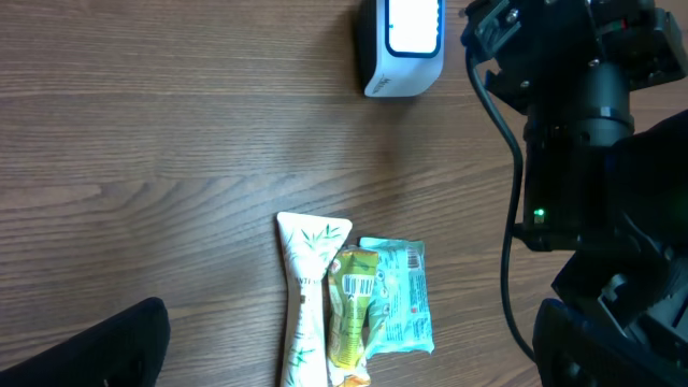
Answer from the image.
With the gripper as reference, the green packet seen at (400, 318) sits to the right.
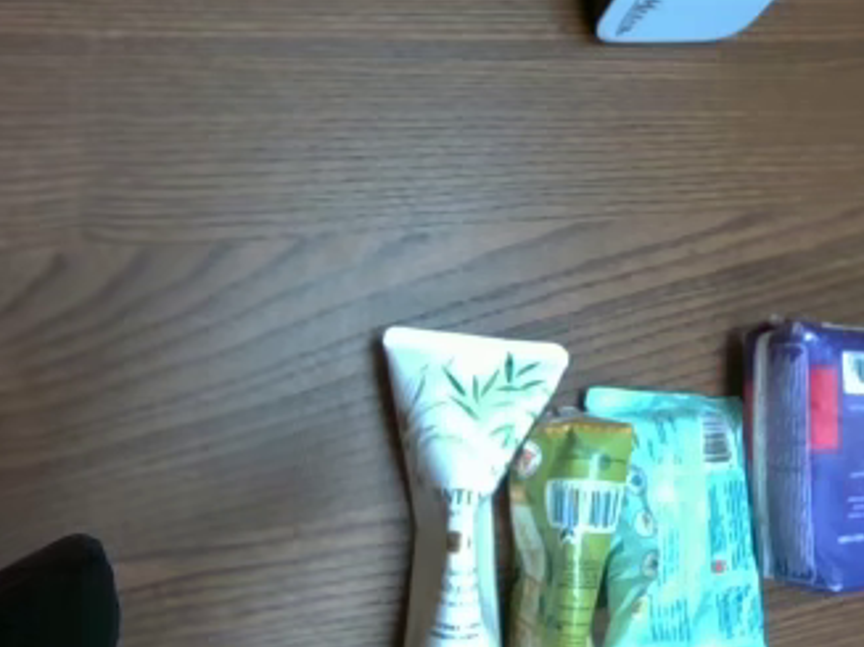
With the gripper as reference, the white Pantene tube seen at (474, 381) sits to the left.
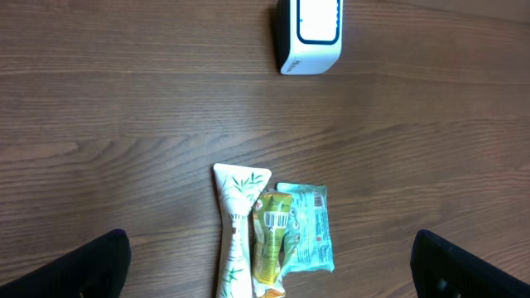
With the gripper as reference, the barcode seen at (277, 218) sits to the right.
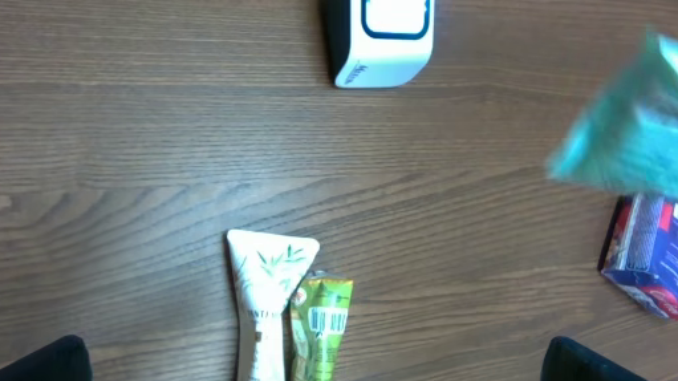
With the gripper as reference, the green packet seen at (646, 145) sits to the right.
